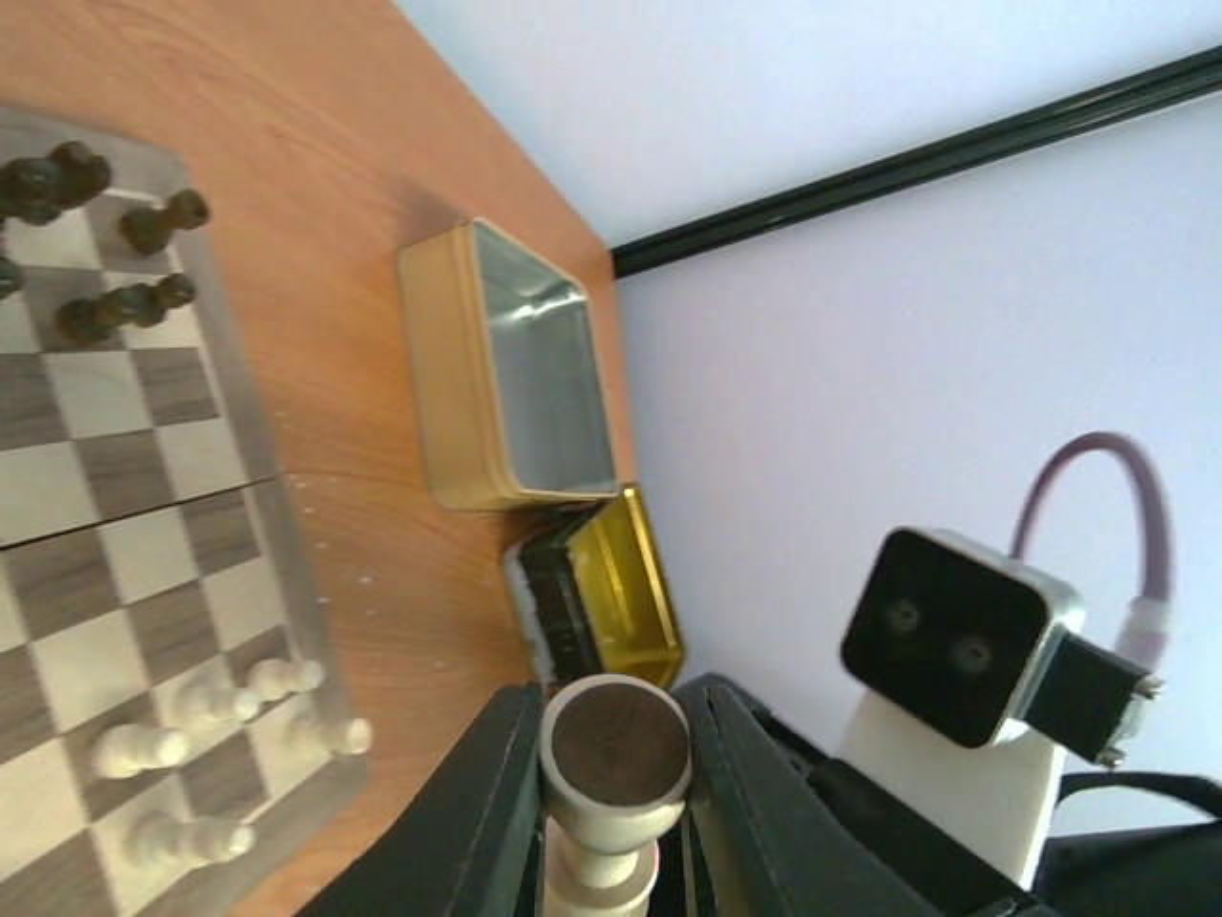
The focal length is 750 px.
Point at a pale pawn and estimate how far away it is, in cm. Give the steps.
Position in the image: (128, 749)
Endpoints: (94, 751), (189, 751)
Size in the image = 189 - 94 = 95 px
Physical size ≈ 3.0 cm
Distance = focal length × physical size / size in the image = 750 × 3.0 / 95 = 23.7 cm
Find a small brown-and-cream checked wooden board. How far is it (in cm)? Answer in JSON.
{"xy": [155, 572], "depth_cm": 26.2}
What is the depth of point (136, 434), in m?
0.266
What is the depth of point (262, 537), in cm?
30.8
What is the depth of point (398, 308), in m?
0.474
